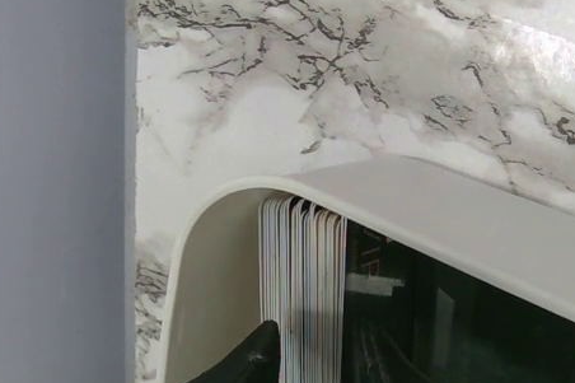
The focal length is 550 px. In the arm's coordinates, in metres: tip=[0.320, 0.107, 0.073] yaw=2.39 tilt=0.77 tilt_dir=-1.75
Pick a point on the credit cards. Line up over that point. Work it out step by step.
Credit cards: at (305, 270)
Where the gripper would land: (320, 330)
Gap right in the picture ≈ -0.004 m
Gap up in the picture ≈ 0.016 m
Picture right, in the arm's axes = (cos(yaw), sin(yaw)) = (cos(2.39), sin(2.39)) = (-0.731, 0.683)
Picture up, in the arm's axes = (-sin(yaw), cos(yaw)) = (-0.683, -0.731)
Move = gap right × picture right + gap up × picture up = -0.004 × (-0.731, 0.683) + 0.016 × (-0.683, -0.731) = (-0.008, -0.014) m
Target = tip + move = (0.320, 0.107) + (-0.008, -0.014) = (0.312, 0.093) m
Length of the move = √((-0.008)² + (-0.014)²) = 0.016 m
Lined up to begin with (within 0.02 m)? 0.016 < 0.02, so yes
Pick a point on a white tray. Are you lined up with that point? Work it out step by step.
White tray: at (562, 257)
Where the gripper would land: (320, 330)
Gap right in the picture ≈ 0.059 m
Gap up in the picture ≈ 0.025 m
Picture right, in the arm's axes = (cos(yaw), sin(yaw)) = (cos(2.39), sin(2.39)) = (-0.731, 0.683)
Picture up, in the arm's axes = (-sin(yaw), cos(yaw)) = (-0.683, -0.731)
Move = gap right × picture right + gap up × picture up = 0.059 × (-0.731, 0.683) + 0.025 × (-0.683, -0.731) = (-0.060, 0.022) m
Target = tip + move = (0.320, 0.107) + (-0.060, 0.022) = (0.260, 0.129) m
Length of the move = √((-0.060)² + 0.022²) = 0.064 m
Lined up (within 0.02 m)? 0.064 ≥ 0.02, so no
